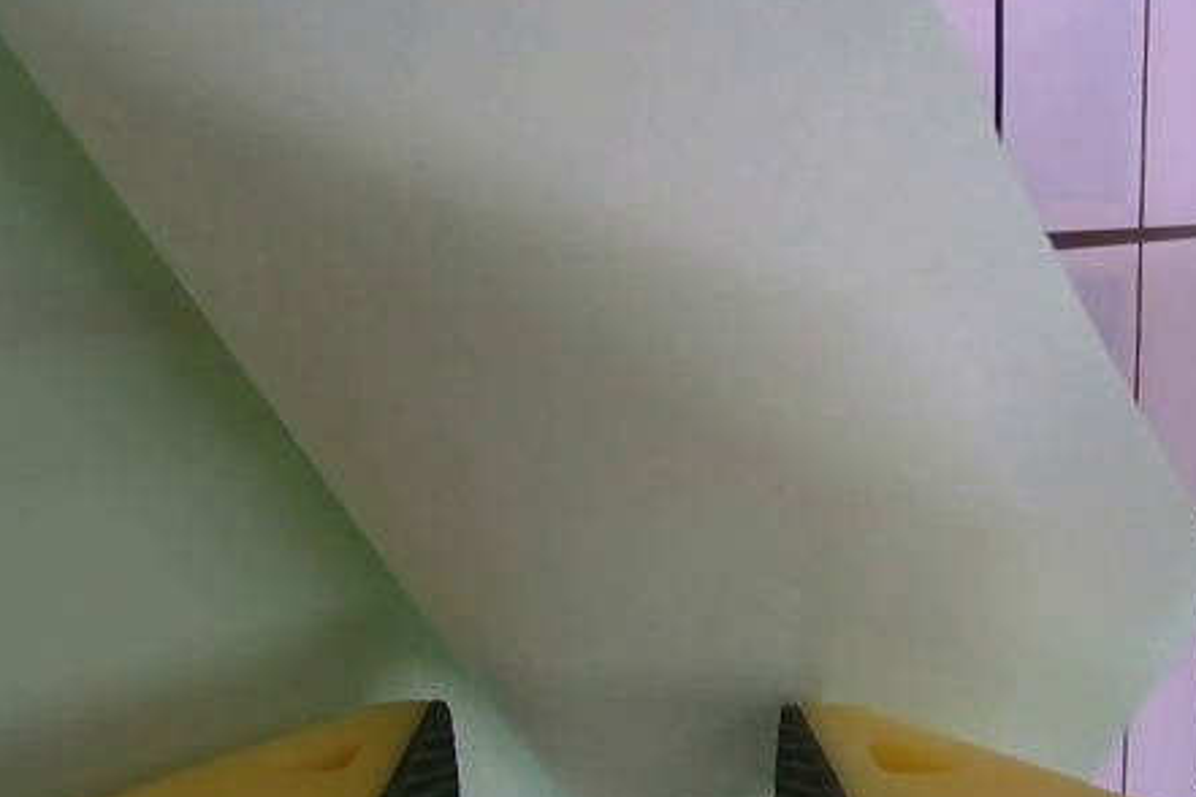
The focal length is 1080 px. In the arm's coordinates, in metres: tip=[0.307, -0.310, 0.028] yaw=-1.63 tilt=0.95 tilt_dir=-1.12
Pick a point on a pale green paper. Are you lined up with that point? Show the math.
Pale green paper: pixel (47, 570)
Where the gripper would land if it went straight down: (604, 747)
Error right in the picture ≈ -0.039 m
Error up in the picture ≈ 0.020 m
Picture right, in the arm's axes = (cos(yaw), sin(yaw)) = (cos(-1.63), sin(-1.63)) = (-0.059, -0.998)
Picture up, in the arm's axes = (-sin(yaw), cos(yaw)) = (0.998, -0.059)
Move = error right * picture right + error up * picture up = -0.039 * (-0.059, -0.998) + 0.020 * (0.998, -0.059) = (0.022, 0.038) m
Target = tip + move = (0.307, -0.310) + (0.022, 0.038) = (0.329, -0.272) m
Length of the move = sqrt(0.022^2 + 0.038^2) = 0.044 m
Lined up (within 0.02 m)? 0.044 >= 0.02, so no
